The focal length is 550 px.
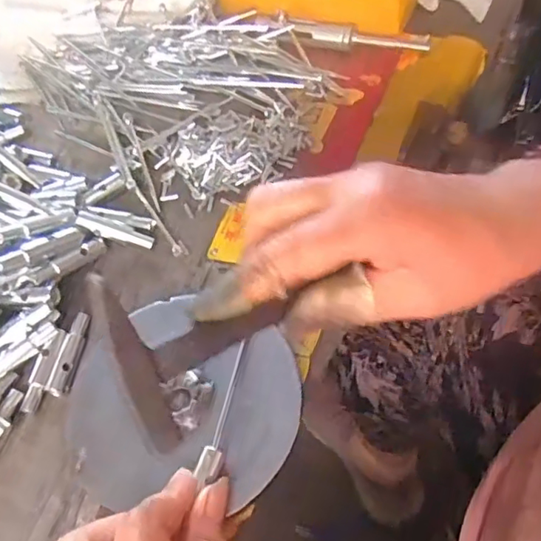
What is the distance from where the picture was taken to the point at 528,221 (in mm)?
240

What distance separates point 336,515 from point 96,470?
0.612 metres

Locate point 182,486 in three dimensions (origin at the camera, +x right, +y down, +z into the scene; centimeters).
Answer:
(-4.1, 10.2, 25.5)

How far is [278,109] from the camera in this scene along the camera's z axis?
406mm

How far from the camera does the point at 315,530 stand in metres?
0.791

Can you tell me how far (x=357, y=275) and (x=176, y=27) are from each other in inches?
11.72

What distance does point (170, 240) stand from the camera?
0.367m

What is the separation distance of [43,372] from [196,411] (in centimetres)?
9.8

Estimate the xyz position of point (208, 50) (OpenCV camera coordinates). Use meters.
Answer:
(-0.047, -0.169, 0.443)

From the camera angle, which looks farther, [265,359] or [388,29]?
[388,29]

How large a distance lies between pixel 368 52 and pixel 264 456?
1.004ft

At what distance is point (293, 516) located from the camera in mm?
802

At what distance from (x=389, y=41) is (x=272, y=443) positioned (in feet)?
0.997

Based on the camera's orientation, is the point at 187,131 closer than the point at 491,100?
Yes

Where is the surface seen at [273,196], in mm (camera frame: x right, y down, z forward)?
(2, -32, 250)

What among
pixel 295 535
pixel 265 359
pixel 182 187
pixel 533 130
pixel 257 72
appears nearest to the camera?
pixel 265 359

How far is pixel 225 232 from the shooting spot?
1.195 feet

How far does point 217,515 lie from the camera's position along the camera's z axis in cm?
24.8

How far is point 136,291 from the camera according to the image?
0.343m

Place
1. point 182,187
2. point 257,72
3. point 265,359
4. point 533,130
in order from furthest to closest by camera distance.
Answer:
point 533,130, point 257,72, point 182,187, point 265,359

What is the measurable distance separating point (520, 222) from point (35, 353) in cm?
26.9

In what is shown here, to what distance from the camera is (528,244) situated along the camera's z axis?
244 millimetres

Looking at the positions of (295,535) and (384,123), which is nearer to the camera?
(384,123)
